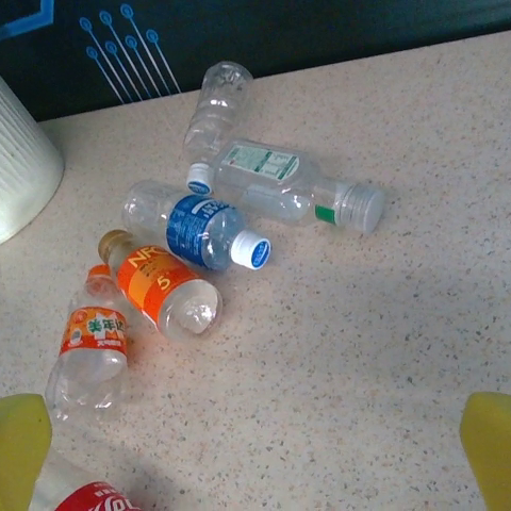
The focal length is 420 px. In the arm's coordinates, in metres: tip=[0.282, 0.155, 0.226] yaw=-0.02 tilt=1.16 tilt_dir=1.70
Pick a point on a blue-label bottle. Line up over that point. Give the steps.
Blue-label bottle: pixel (198, 226)
Where the gripper would land: below the picture
Error right in the picture ≈ -0.098 m
Error up in the picture ≈ 0.219 m
Picture right, in the arm's axes = (cos(yaw), sin(yaw)) = (cos(-0.02), sin(-0.02)) = (1.000, -0.020)
Picture up, in the arm's axes = (-sin(yaw), cos(yaw)) = (0.020, 1.000)
Move = error right × picture right + error up × picture up = -0.098 × (1.000, -0.020) + 0.219 × (0.020, 1.000) = (-0.094, 0.221) m
Goal = tip + move = (0.282, 0.155) + (-0.094, 0.221) = (0.188, 0.376) m
Length of the move = √((-0.094)² + 0.221²) = 0.240 m
Lined up before the move (within 0.02 m)? 0.240 ≥ 0.02, so no
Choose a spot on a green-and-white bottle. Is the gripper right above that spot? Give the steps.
Green-and-white bottle: pixel (278, 179)
Where the gripper would land: below the picture
Error right in the picture ≈ -0.025 m
Error up in the picture ≈ 0.253 m
Picture right, in the arm's axes = (cos(yaw), sin(yaw)) = (cos(-0.02), sin(-0.02)) = (1.000, -0.020)
Picture up, in the arm's axes = (-sin(yaw), cos(yaw)) = (0.020, 1.000)
Move = error right × picture right + error up × picture up = -0.025 × (1.000, -0.020) + 0.253 × (0.020, 1.000) = (-0.020, 0.254) m
Goal = tip + move = (0.282, 0.155) + (-0.020, 0.254) = (0.262, 0.409) m
Length of the move = √((-0.020)² + 0.254²) = 0.255 m
Lined up (within 0.02 m)? 0.255 ≥ 0.02, so no
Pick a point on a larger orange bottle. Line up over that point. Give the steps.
Larger orange bottle: pixel (162, 285)
Where the gripper would land: below the picture
Error right in the picture ≈ -0.125 m
Error up in the picture ≈ 0.162 m
Picture right, in the arm's axes = (cos(yaw), sin(yaw)) = (cos(-0.02), sin(-0.02)) = (1.000, -0.020)
Picture up, in the arm's axes = (-sin(yaw), cos(yaw)) = (0.020, 1.000)
Move = error right × picture right + error up × picture up = -0.125 × (1.000, -0.020) + 0.162 × (0.020, 1.000) = (-0.122, 0.165) m
Goal = tip + move = (0.282, 0.155) + (-0.122, 0.165) = (0.160, 0.320) m
Length of the move = √((-0.122)² + 0.165²) = 0.205 m
Lined up before the move (within 0.02 m)? 0.205 ≥ 0.02, so no
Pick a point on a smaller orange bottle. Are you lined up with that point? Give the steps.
Smaller orange bottle: pixel (95, 343)
Where the gripper would land: below the picture
Error right in the picture ≈ -0.192 m
Error up in the picture ≈ 0.130 m
Picture right, in the arm's axes = (cos(yaw), sin(yaw)) = (cos(-0.02), sin(-0.02)) = (1.000, -0.020)
Picture up, in the arm's axes = (-sin(yaw), cos(yaw)) = (0.020, 1.000)
Move = error right × picture right + error up × picture up = -0.192 × (1.000, -0.020) + 0.130 × (0.020, 1.000) = (-0.189, 0.134) m
Goal = tip + move = (0.282, 0.155) + (-0.189, 0.134) = (0.093, 0.289) m
Length of the move = √((-0.189)² + 0.134²) = 0.232 m
Lined up (within 0.02 m)? 0.232 ≥ 0.02, so no
